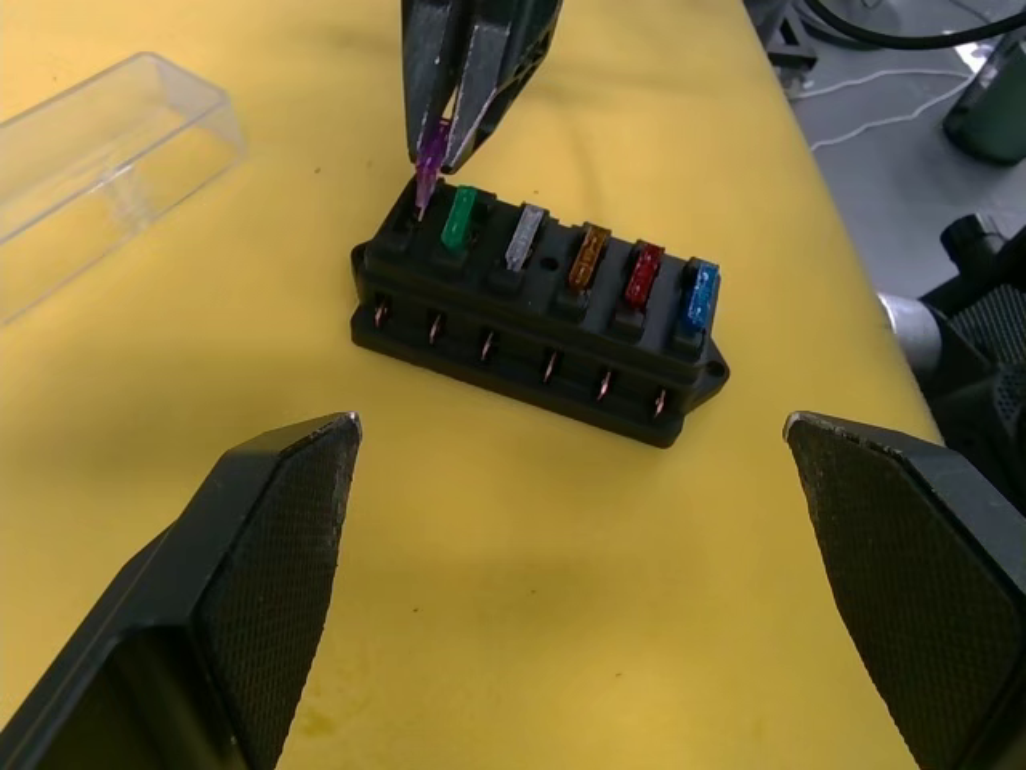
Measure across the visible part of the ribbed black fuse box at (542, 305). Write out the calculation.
True span: about 4.9 cm
Opposite edges: (513, 397), (568, 226)
Span in the image = sqrt((568 - 513)^2 + (397 - 226)^2) = 180 px
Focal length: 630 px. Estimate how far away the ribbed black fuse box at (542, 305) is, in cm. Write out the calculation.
Distance = focal length * true span / span in the image = 630 * 4.9 / 180 = 17.1 cm
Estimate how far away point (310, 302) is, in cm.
18.3
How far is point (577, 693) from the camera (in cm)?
13.3
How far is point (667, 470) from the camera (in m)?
0.17
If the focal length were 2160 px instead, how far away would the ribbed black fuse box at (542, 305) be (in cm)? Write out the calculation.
Distance = focal length * true span / span in the image = 2160 * 4.9 / 180 = 58.8 cm
